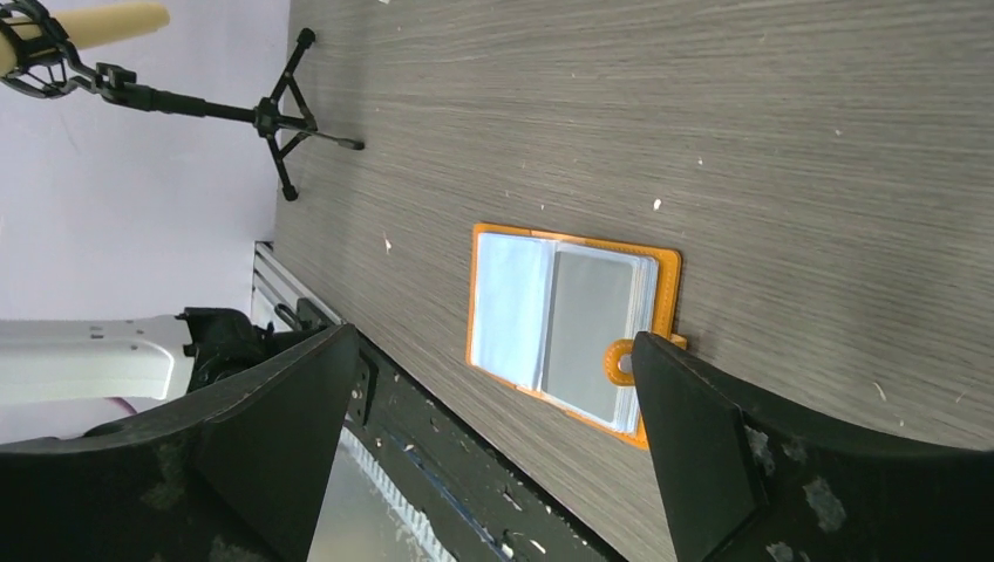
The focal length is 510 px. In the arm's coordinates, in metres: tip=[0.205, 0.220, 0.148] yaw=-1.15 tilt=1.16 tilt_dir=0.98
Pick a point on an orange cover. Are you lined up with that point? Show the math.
Orange cover: pixel (667, 256)
Where the gripper would land if it went straight down: (714, 321)
Gap right in the image: about -0.021 m
Gap up in the image: about 0.030 m
Image right, in the arm's axes = (cos(yaw), sin(yaw)) = (cos(-1.15), sin(-1.15)) = (0.408, -0.913)
Image up, in the arm's axes = (-sin(yaw), cos(yaw)) = (0.913, 0.408)
Move = gap right * image right + gap up * image up = -0.021 * (0.408, -0.913) + 0.030 * (0.913, 0.408) = (0.019, 0.031) m
Goal = tip + move = (0.205, 0.220) + (0.019, 0.031) = (0.224, 0.251) m
Distance to move = sqrt(0.019^2 + 0.031^2) = 0.036 m
Lined up (within 0.02 m)? 0.036 >= 0.02, so no
